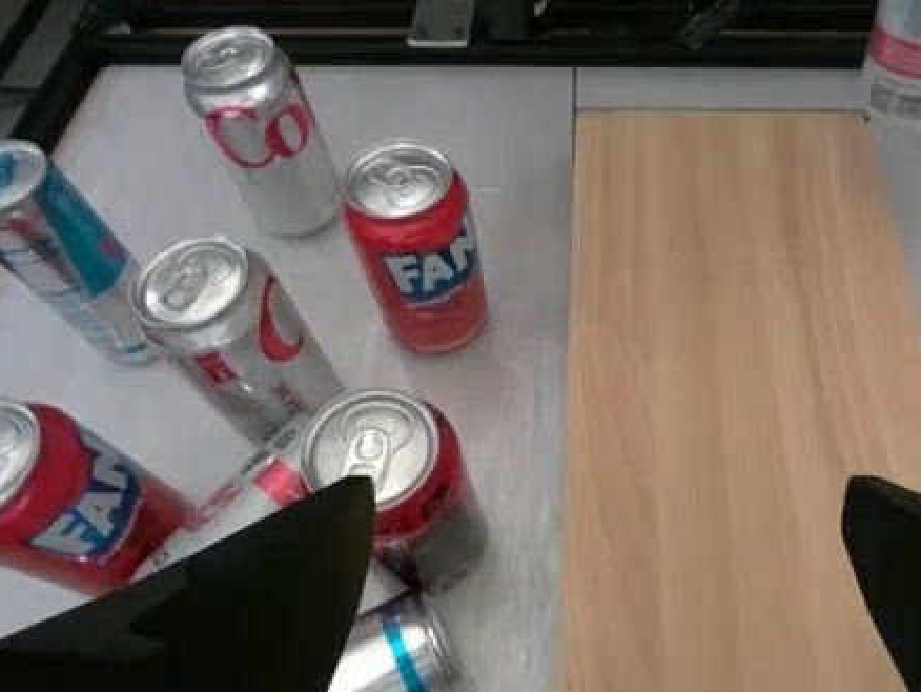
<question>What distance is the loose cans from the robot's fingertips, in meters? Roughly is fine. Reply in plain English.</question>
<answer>Straight-line range from the fingertips to the loose cans: 0.25 m.</answer>
